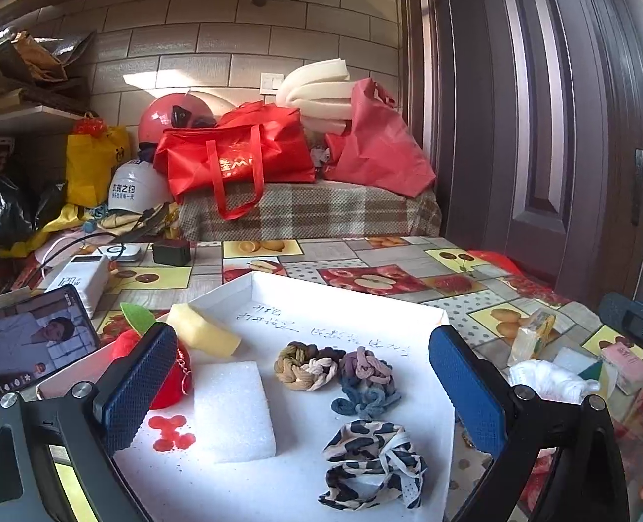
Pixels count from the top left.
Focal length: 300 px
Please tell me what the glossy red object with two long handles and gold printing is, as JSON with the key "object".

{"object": "bag"}

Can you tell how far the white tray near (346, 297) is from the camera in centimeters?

35.2 centimetres

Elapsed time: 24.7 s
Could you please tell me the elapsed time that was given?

24.7 s

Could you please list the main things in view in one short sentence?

A white tray holding hair scrunchies and foam pieces sits on a patterned tablecloth, with a phone, bags, helmets and a dark door around it.

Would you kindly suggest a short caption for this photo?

Scrunchies and foam on a cluttered table

